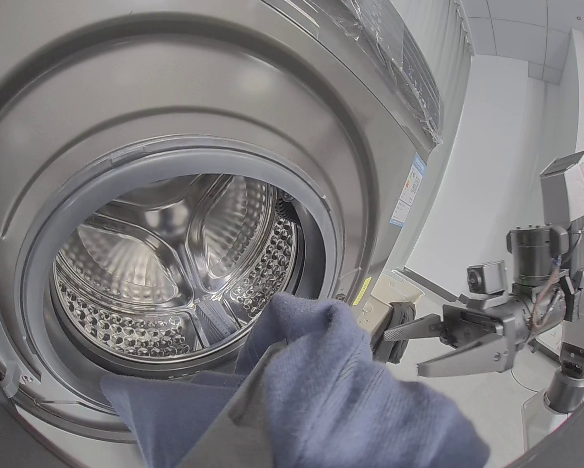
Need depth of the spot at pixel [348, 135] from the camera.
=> approximately 18.8 centimeters
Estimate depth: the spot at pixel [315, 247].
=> approximately 25.8 centimeters
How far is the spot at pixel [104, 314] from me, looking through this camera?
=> approximately 32.2 centimeters
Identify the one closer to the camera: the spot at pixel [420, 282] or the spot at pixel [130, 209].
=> the spot at pixel [130, 209]
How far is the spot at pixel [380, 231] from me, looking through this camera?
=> approximately 29.6 centimeters
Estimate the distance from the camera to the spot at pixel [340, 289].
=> approximately 30.9 centimeters
